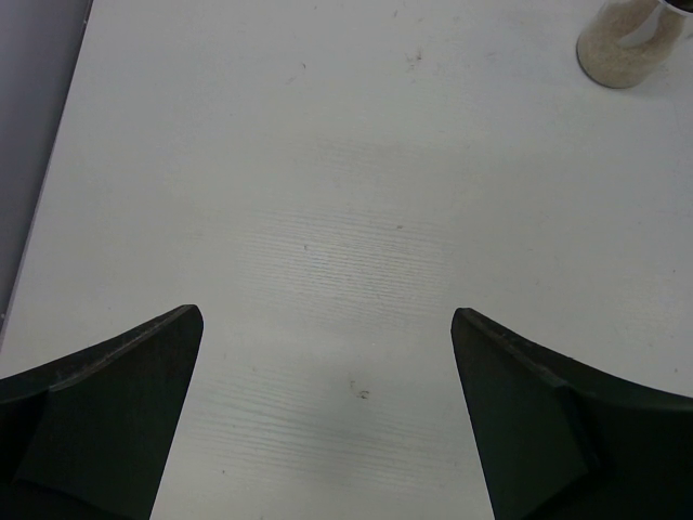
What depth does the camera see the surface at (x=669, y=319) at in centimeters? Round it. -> 31
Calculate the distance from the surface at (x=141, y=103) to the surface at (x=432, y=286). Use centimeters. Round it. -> 28
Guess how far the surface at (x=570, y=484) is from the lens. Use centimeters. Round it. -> 8
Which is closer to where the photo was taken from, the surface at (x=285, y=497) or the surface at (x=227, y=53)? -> surface at (x=285, y=497)
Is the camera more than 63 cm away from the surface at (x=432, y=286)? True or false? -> false
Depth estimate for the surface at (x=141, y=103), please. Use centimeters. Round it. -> 35
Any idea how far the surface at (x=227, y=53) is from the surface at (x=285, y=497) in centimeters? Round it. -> 35
